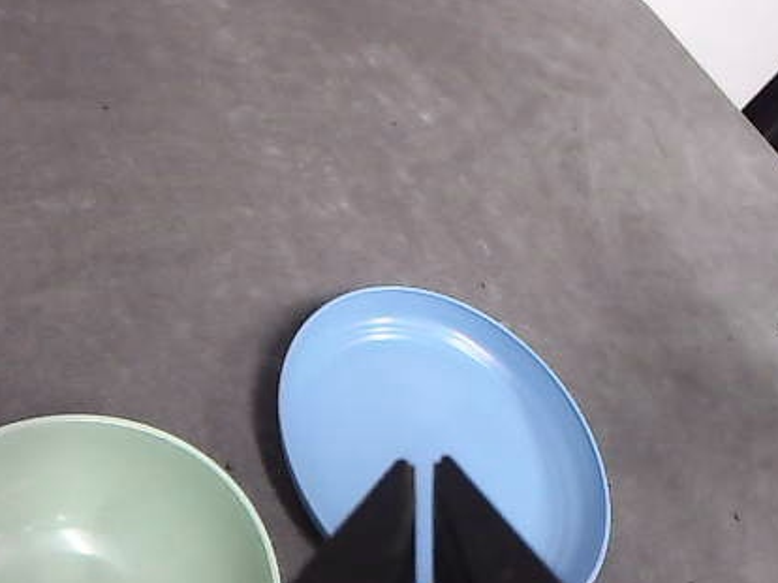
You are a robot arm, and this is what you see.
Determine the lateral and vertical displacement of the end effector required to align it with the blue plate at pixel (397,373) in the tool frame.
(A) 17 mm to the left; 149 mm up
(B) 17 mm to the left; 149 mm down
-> B
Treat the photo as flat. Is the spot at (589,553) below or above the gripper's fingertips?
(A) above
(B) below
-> B
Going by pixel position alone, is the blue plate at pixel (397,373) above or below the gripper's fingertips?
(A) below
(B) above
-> B
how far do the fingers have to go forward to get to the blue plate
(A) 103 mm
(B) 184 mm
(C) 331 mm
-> C
